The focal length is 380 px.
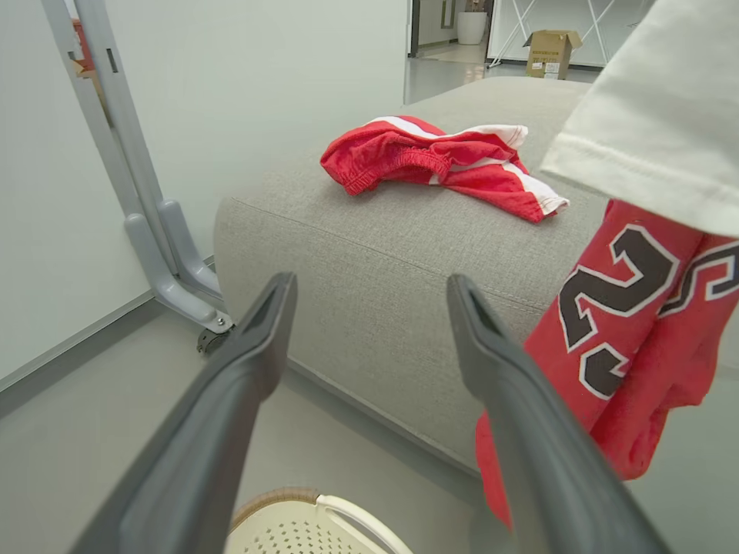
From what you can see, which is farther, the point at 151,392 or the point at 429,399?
the point at 151,392

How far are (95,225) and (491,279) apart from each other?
0.64 m

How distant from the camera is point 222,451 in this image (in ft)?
0.20

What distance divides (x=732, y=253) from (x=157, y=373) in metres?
0.76

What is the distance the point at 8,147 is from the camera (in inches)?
18.89

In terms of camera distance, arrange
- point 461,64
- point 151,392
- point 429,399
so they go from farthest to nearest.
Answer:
point 461,64 > point 151,392 > point 429,399

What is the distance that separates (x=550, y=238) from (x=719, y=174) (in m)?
0.23

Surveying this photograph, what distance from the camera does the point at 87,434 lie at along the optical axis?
570mm

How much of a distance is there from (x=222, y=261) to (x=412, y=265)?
0.996 ft

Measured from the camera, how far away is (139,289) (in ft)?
2.36

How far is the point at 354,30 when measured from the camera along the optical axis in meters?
0.99

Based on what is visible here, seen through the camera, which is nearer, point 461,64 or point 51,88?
point 51,88

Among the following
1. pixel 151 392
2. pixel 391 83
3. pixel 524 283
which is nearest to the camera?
pixel 524 283

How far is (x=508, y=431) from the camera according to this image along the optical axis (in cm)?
7.0

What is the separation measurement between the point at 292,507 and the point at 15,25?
0.68m

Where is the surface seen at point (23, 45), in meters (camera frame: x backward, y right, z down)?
(-0.456, -0.459, -0.307)

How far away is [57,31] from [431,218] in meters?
0.58

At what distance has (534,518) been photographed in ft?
0.19

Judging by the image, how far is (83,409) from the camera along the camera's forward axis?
60.4 cm

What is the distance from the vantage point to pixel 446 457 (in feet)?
1.51

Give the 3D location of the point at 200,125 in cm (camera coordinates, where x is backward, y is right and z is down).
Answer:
(-71.3, -32.7, -29.4)

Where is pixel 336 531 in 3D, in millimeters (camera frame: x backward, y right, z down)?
(-364, -31, 244)
